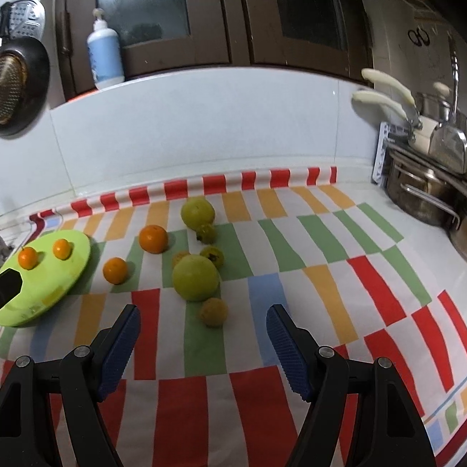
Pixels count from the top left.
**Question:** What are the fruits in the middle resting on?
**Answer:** A colorful striped tablecloth

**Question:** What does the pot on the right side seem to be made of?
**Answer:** It seems to be made of shiny metal, probably stainless steel.

**Question:** the small brownish fruit @ <213, 311>, width
Spell it out.
**Answer:** three centimetres

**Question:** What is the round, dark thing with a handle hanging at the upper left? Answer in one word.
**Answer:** Pan

